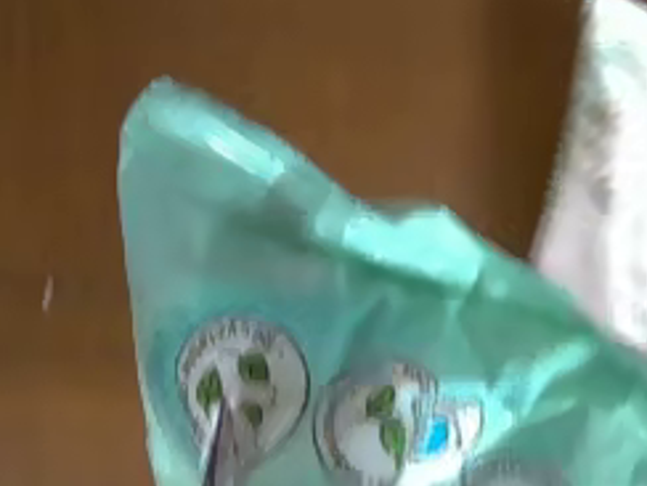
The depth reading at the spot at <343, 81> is thirty-two centimetres.
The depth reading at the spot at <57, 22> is thirty-two centimetres.
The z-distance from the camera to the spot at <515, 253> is thirty-three centimetres.
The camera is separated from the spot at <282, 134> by thirty-two centimetres.
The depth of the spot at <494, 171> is thirty-three centimetres.
